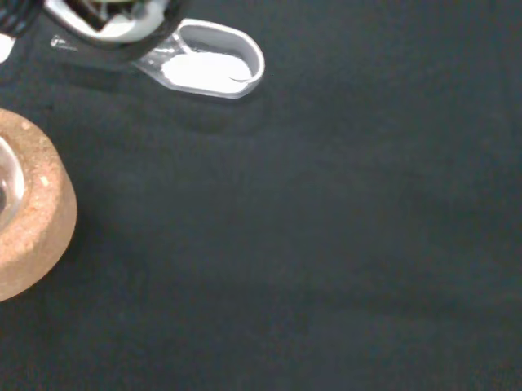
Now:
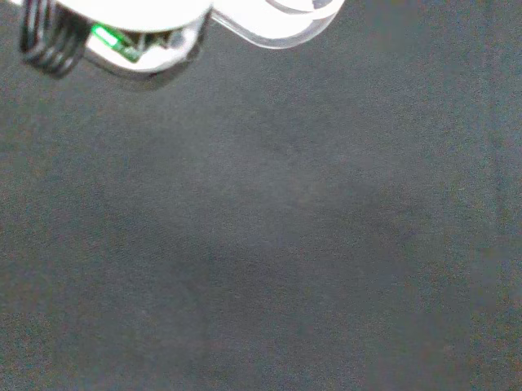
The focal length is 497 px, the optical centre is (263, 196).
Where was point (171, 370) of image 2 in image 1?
[283, 288]
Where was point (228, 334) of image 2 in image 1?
[319, 262]
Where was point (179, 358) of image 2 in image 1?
[287, 280]
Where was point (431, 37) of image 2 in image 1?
[450, 19]
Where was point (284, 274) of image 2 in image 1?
[353, 217]
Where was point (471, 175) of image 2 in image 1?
[495, 128]
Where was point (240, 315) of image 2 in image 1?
[325, 248]
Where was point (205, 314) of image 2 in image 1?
[301, 250]
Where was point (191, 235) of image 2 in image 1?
[282, 195]
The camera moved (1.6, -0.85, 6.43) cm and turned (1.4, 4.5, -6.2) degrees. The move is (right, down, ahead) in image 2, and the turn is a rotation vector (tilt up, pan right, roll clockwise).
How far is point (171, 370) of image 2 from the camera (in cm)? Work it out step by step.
In image 1: (283, 288)
Lens distortion: small
Corrected for the turn = (283, 288) rotated by (-1.4, -4.5, 6.2) degrees = (233, 300)
Shift in y = 300 - 370 = -70 px
Pixels from centre = 300 - 196 = 104 px
Depth = (focal length * move down - pixels from centre * move ahead) / shift = (497 * (-0.85) - 104 * 6.43) / (-70) = (-422.45 - 668.72) / (-70) = -1091.17 / (-70) = 15.6 cm
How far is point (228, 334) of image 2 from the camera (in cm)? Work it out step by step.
In image 1: (319, 262)
Lens distortion: small
Corrected for the turn = (319, 262) rotated by (-1.4, -4.5, 6.2) degrees = (272, 278)
Shift in y = 278 - 334 = -56 px
Pixels from centre = 278 - 196 = 82 px
Depth = (focal length * move down - pixels from centre * move ahead) / shift = (497 * (-0.85) - 82 * 6.43) / (-56) = (-422.45 - 527.26) / (-56) = -949.71 / (-56) = 17.0 cm
